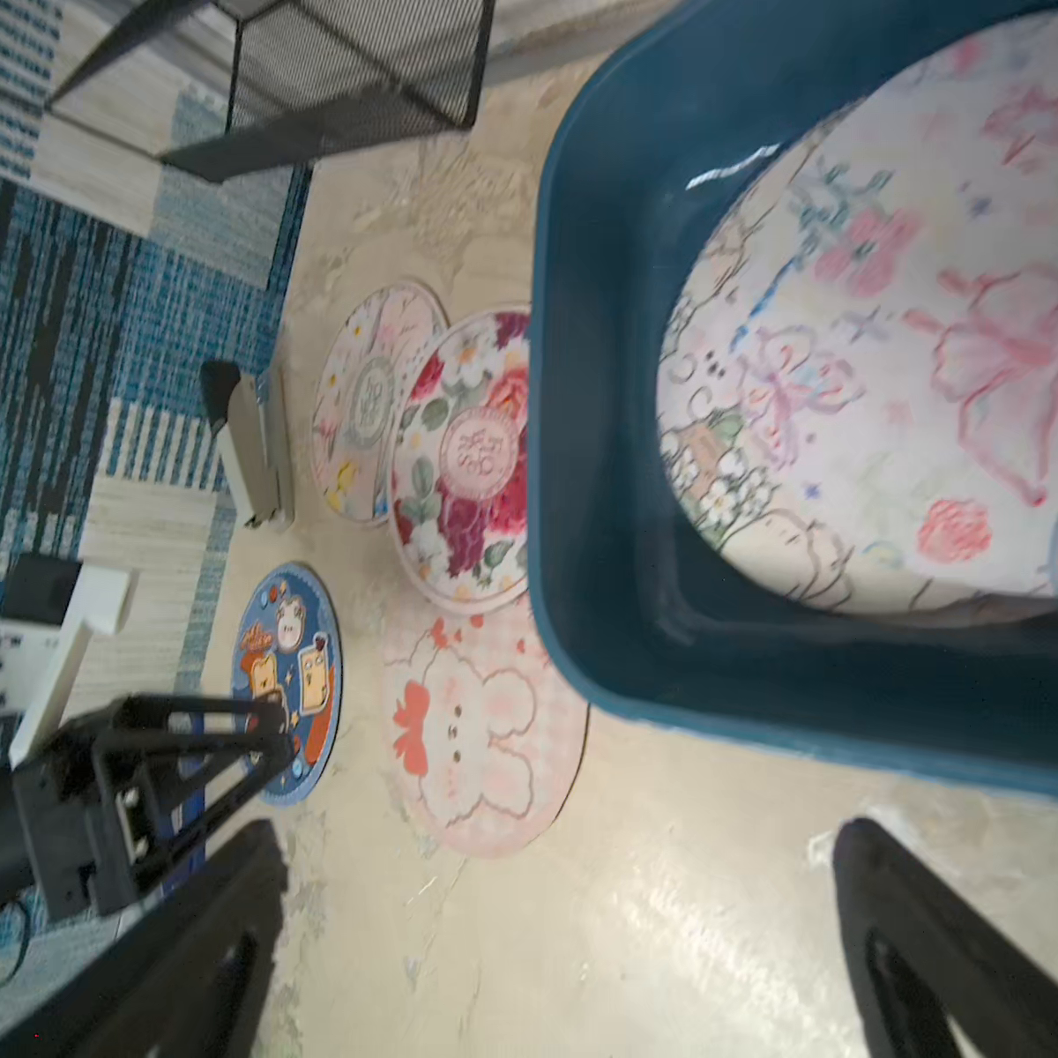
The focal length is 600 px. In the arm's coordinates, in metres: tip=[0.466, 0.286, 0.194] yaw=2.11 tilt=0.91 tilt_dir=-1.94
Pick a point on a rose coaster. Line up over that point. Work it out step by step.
Rose coaster: at (460, 438)
Where the gripper would land: (843, 745)
Gap right in the picture ≈ -0.217 m
Gap up in the picture ≈ 0.163 m
Picture right, in the arm's axes = (cos(yaw), sin(yaw)) = (cos(2.11), sin(2.11)) = (-0.513, 0.858)
Picture up, in the arm's axes = (-sin(yaw), cos(yaw)) = (-0.858, -0.513)
Move = gap right × picture right + gap up × picture up = -0.217 × (-0.513, 0.858) + 0.163 × (-0.858, -0.513) = (-0.029, -0.270) m
Goal = tip + move = (0.466, 0.286) + (-0.029, -0.270) = (0.437, 0.016) m
Distance to move = √((-0.029)² + (-0.270)²) = 0.272 m
Lined up before the move (within 0.02 m)? 0.272 ≥ 0.02, so no
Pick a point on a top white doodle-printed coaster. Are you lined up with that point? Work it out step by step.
Top white doodle-printed coaster: at (1042, 336)
Where the gripper would land: (843, 745)
Gap right in the picture ≈ 0.076 m
Gap up in the picture ≈ 0.117 m
Picture right, in the arm's axes = (cos(yaw), sin(yaw)) = (cos(2.11), sin(2.11)) = (-0.513, 0.858)
Picture up, in the arm's axes = (-sin(yaw), cos(yaw)) = (-0.858, -0.513)
Move = gap right × picture right + gap up × picture up = 0.076 × (-0.513, 0.858) + 0.117 × (-0.858, -0.513) = (-0.139, 0.005) m
Goal = tip + move = (0.466, 0.286) + (-0.139, 0.005) = (0.327, 0.291) m
Distance to move = √((-0.139)² + 0.005²) = 0.139 m
Lined up (within 0.02 m)? 0.139 ≥ 0.02, so no
